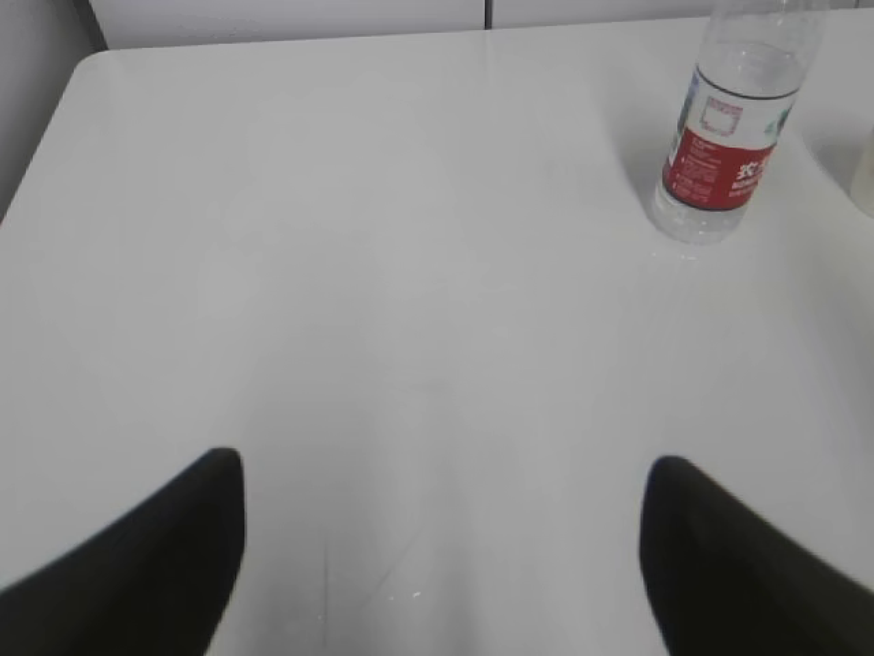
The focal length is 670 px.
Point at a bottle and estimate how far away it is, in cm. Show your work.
Pixel: (727, 144)
Edges: (686, 95), (781, 130)
Span in pixels = sqrt((781 - 686)^2 + (130 - 95)^2) = 101 px
Real span ≈ 5.7 cm
Distance from the camera = focal length * real span / span in pixels = 670 * 5.7 / 101 = 37.8 cm
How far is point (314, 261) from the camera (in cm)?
45.8
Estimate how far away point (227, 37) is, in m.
0.689
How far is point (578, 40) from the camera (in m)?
0.635
